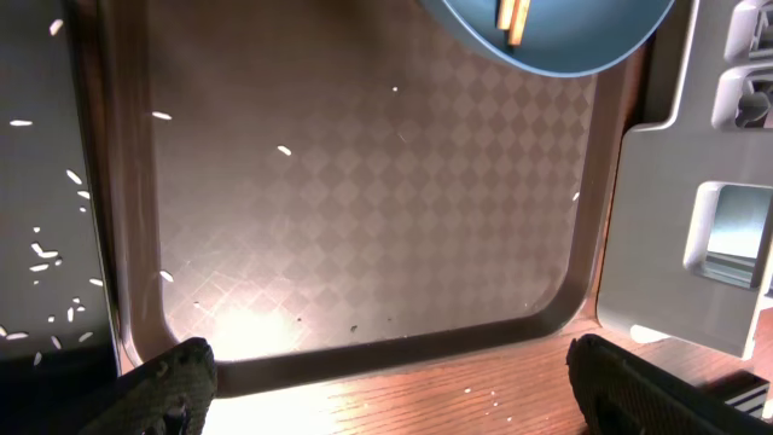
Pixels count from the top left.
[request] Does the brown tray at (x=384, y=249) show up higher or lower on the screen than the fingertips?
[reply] The brown tray at (x=384, y=249) is higher in the photo.
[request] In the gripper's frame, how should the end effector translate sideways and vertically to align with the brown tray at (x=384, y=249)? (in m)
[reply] The sideways and vertical offset from the gripper's axis to the brown tray at (x=384, y=249) is 0.002 metres to the left and 0.047 metres down.
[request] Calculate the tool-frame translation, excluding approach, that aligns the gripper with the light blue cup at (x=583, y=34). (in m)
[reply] Move 0.116 metres to the right and 0.068 metres up.
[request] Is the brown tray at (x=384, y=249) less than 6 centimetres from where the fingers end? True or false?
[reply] False.
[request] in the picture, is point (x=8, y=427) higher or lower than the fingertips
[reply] In the picture, point (x=8, y=427) appears lower than the fingertips.
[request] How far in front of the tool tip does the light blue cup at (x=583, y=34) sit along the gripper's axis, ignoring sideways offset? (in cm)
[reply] 18.5 centimetres in the pointing direction.
